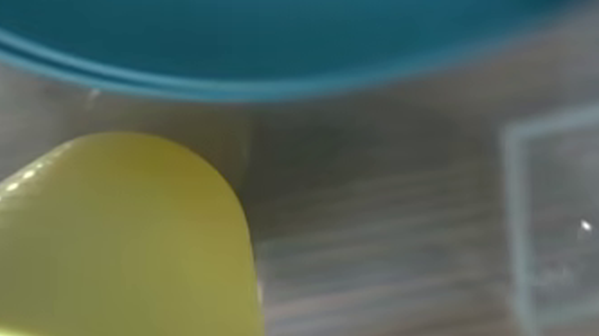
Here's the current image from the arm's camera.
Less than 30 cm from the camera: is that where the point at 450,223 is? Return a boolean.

True

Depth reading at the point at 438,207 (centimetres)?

19.4

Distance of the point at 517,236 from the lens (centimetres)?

20.0

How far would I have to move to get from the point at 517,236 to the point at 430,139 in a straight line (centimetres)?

4.9

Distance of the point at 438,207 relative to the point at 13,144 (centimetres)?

13.6

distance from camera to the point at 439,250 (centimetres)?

20.0

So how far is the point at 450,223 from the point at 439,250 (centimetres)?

1.1

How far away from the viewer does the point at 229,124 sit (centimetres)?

17.9

